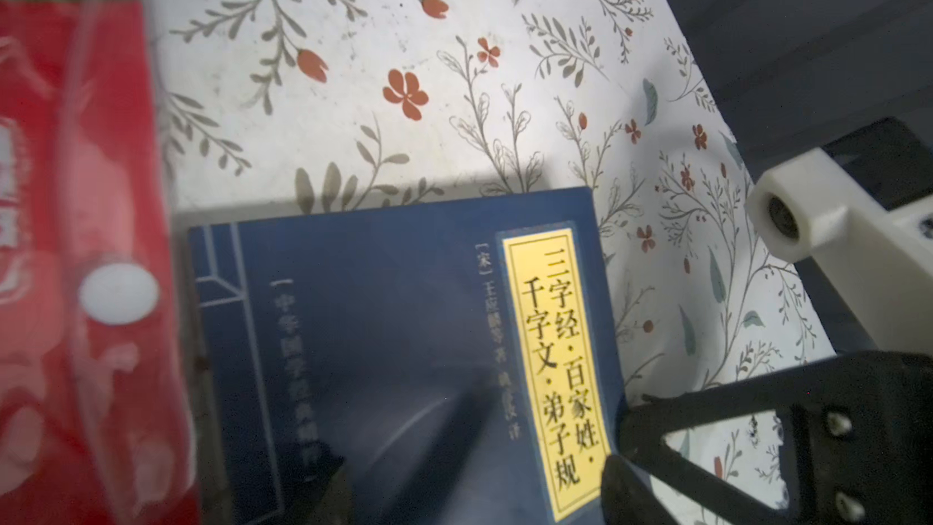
Suppose the image is cut in two down the middle and only the right piece is saved. Is the red packet @ (68,478) in the saved piece? No.
Which side of the red packet @ (68,478) is its far side from the gripper, left or right, as the camera sees it? Left.
